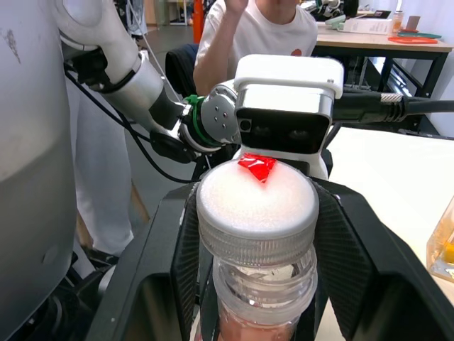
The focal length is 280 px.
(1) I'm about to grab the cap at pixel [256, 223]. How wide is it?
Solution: Roughly 0.034 m.
